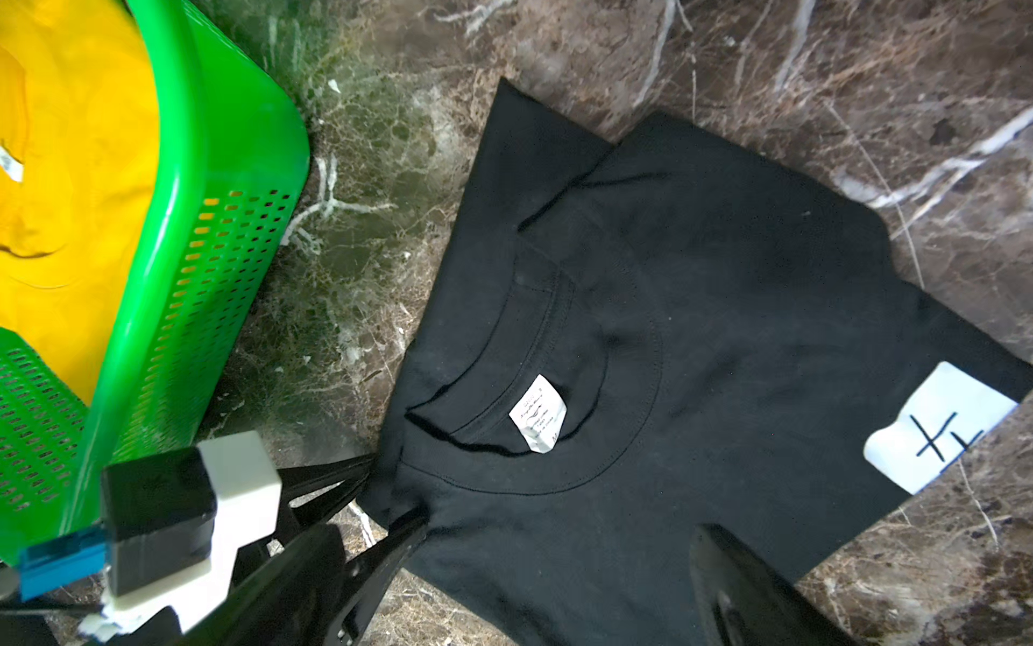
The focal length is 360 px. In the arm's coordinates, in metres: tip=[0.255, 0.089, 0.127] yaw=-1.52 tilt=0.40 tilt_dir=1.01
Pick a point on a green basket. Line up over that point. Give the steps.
Green basket: pixel (234, 140)
Where the gripper would land: (578, 385)
Error right in the image ≈ -0.150 m
Error up in the image ≈ 0.111 m
Image right, in the arm's axes = (cos(yaw), sin(yaw)) = (cos(-1.52), sin(-1.52)) = (0.051, -0.999)
Image up, in the arm's axes = (-sin(yaw), cos(yaw)) = (0.999, 0.051)
Move = error right × image right + error up × image up = -0.150 × (0.051, -0.999) + 0.111 × (0.999, 0.051) = (0.103, 0.156) m
Target = tip + move = (0.255, 0.089) + (0.103, 0.156) = (0.358, 0.245) m
Length of the move = √(0.103² + 0.156²) = 0.187 m
Lined up before moving (within 0.02 m)? 0.187 ≥ 0.02, so no
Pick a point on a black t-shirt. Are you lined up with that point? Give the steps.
Black t-shirt: pixel (658, 272)
Where the gripper would land: (578, 385)
Error right in the image ≈ 0.035 m
Error up in the image ≈ 0.056 m
Image right, in the arm's axes = (cos(yaw), sin(yaw)) = (cos(-1.52), sin(-1.52)) = (0.051, -0.999)
Image up, in the arm's axes = (-sin(yaw), cos(yaw)) = (0.999, 0.051)
Move = error right × image right + error up × image up = 0.035 × (0.051, -0.999) + 0.056 × (0.999, 0.051) = (0.058, -0.032) m
Target = tip + move = (0.255, 0.089) + (0.058, -0.032) = (0.313, 0.057) m
Length of the move = √(0.058² + (-0.032)²) = 0.066 m
Lined up (within 0.02 m)? 0.066 ≥ 0.02, so no
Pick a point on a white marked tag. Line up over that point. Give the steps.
White marked tag: pixel (539, 411)
Where the gripper would land: (578, 385)
Error right in the image ≈ -0.020 m
Error up in the image ≈ -0.017 m
Image right, in the arm's axes = (cos(yaw), sin(yaw)) = (cos(-1.52), sin(-1.52)) = (0.051, -0.999)
Image up, in the arm's axes = (-sin(yaw), cos(yaw)) = (0.999, 0.051)
Move = error right × image right + error up × image up = -0.020 × (0.051, -0.999) + (-0.017) × (0.999, 0.051) = (-0.018, 0.019) m
Target = tip + move = (0.255, 0.089) + (-0.018, 0.019) = (0.237, 0.108) m
Length of the move = √((-0.018)² + 0.019²) = 0.026 m
Lined up before moving (within 0.02 m)? 0.026 ≥ 0.02, so no
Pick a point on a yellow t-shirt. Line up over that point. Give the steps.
Yellow t-shirt: pixel (80, 162)
Where the gripper would land: (578, 385)
Error right in the image ≈ -0.283 m
Error up in the image ≈ 0.110 m
Image right, in the arm's axes = (cos(yaw), sin(yaw)) = (cos(-1.52), sin(-1.52)) = (0.051, -0.999)
Image up, in the arm's axes = (-sin(yaw), cos(yaw)) = (0.999, 0.051)
Move = error right × image right + error up × image up = -0.283 × (0.051, -0.999) + 0.110 × (0.999, 0.051) = (0.095, 0.288) m
Target = tip + move = (0.255, 0.089) + (0.095, 0.288) = (0.350, 0.377) m
Length of the move = √(0.095² + 0.288²) = 0.303 m
Lined up before moving (within 0.02 m)? 0.303 ≥ 0.02, so no
